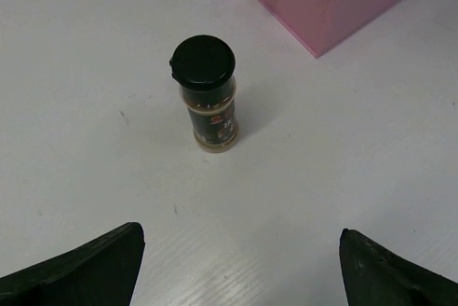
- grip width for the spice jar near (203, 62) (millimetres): 37
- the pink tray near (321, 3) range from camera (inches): 11.6
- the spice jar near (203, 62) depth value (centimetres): 22.9
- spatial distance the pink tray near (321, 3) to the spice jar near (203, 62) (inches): 5.1
